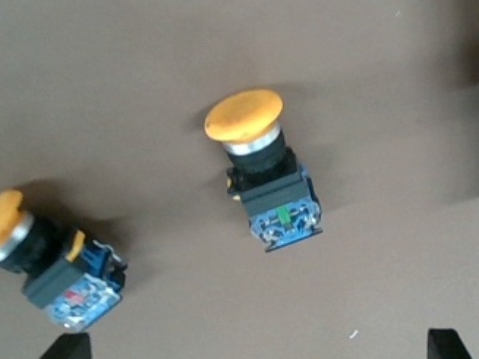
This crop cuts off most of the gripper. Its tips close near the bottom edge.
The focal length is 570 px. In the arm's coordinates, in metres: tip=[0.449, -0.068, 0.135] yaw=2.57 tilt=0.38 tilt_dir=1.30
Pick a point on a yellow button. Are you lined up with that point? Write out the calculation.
Yellow button: at (246, 113)
Going straight down, the gripper lands at: (246, 153)
Offset right in the picture ≈ 0.001 m
Offset up in the picture ≈ 0.017 m
Picture right, in the arm's axes = (cos(yaw), sin(yaw)) = (cos(2.57), sin(2.57)) = (-0.841, 0.541)
Picture up, in the arm's axes = (-sin(yaw), cos(yaw)) = (-0.541, -0.841)
Move = offset right · picture right + offset up · picture up = 0.001 · (-0.841, 0.541) + 0.017 · (-0.541, -0.841) = (-0.010, -0.014) m
New position = tip + move = (0.449, -0.068) + (-0.010, -0.014) = (0.439, -0.082) m
Length of the move = √((-0.010)² + (-0.014)²) = 0.017 m
Lined up (within 0.02 m)? 0.017 < 0.02, so yes
